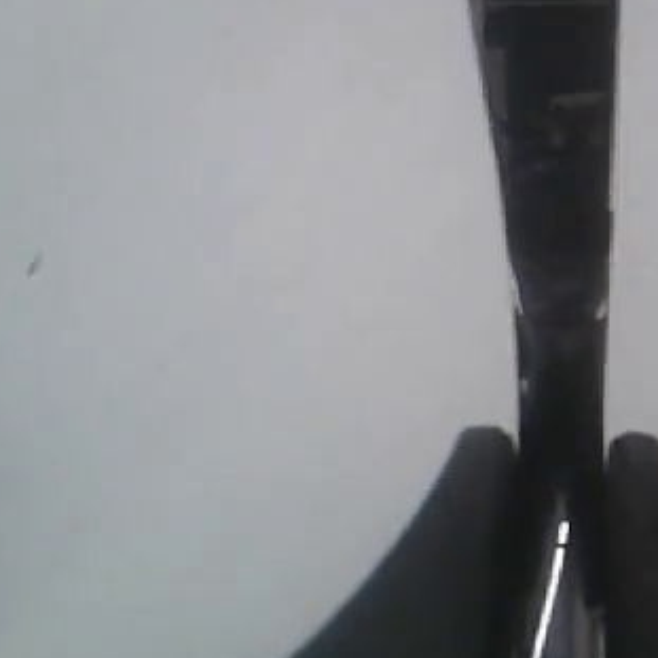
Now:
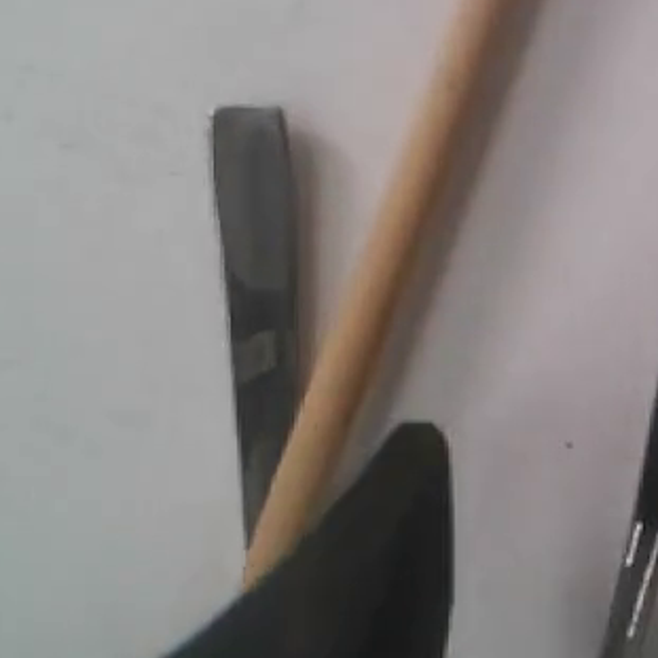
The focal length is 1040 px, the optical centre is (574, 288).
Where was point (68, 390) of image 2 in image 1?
out of view
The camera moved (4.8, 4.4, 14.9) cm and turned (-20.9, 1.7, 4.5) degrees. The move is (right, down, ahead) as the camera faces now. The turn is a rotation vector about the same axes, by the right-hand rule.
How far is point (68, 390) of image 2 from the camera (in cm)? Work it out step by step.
Match in image 1: out of view, so can't triangulate
Depth by eye ≈ 14.3 cm
